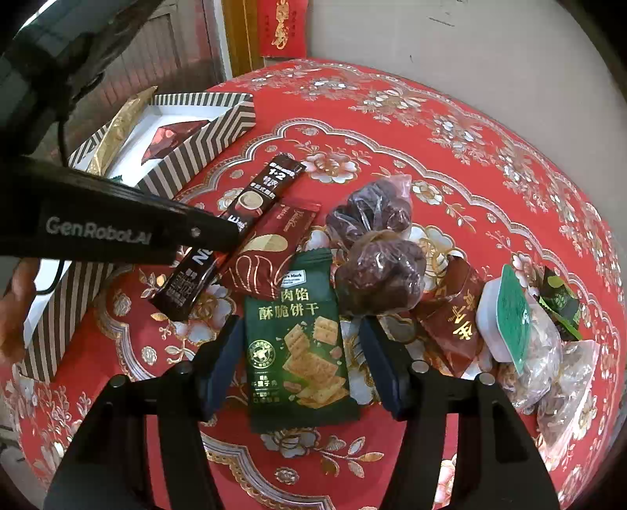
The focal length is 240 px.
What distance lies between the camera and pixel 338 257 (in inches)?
5.73

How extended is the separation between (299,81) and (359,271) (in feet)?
1.198

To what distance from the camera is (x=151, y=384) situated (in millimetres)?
66

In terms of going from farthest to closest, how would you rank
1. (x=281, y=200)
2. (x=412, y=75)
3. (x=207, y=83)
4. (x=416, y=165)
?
(x=207, y=83) > (x=412, y=75) > (x=416, y=165) > (x=281, y=200)

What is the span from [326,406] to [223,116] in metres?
0.228

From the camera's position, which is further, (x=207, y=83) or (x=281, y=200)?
(x=207, y=83)

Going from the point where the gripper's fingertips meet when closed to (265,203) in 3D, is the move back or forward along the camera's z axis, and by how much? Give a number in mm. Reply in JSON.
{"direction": "forward", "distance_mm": 30}

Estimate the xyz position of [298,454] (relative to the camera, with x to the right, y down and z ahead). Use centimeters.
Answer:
(-0.1, 9.8, 9.0)

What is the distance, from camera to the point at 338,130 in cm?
22.4

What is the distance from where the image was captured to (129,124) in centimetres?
22.1

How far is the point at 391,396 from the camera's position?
68 mm

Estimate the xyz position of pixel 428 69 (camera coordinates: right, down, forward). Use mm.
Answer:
(250, -368, 315)

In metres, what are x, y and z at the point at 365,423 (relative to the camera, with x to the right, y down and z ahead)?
(0.032, 0.084, 0.097)

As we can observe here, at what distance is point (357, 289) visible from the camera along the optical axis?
0.101m

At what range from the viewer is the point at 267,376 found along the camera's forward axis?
0.103 meters

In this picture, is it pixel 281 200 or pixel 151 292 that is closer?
pixel 151 292

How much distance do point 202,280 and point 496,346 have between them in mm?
162

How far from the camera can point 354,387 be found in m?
0.108

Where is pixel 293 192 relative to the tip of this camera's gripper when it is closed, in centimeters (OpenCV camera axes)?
(-0.7, -8.4, 4.6)

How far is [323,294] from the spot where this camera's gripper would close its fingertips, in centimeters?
2.1

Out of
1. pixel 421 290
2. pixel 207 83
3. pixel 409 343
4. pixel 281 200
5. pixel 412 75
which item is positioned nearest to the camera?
pixel 421 290

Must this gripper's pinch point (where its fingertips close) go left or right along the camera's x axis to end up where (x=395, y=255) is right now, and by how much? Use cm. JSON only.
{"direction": "right", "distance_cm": 4.1}

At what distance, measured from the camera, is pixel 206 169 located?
0.197 meters

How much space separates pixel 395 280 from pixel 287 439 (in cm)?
9.3

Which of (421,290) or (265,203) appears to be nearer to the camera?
(421,290)

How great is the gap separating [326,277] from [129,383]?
10.7cm

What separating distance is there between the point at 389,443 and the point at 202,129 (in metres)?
0.252
